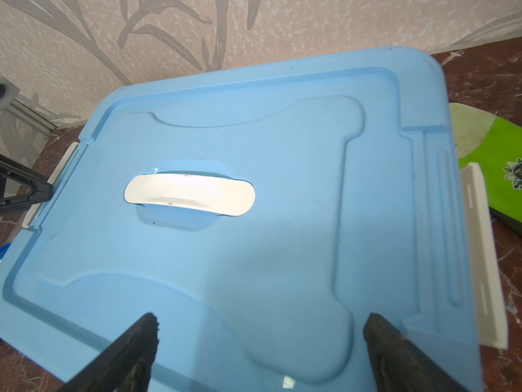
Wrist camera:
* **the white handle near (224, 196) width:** 2.4 cm
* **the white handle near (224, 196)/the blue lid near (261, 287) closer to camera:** the blue lid
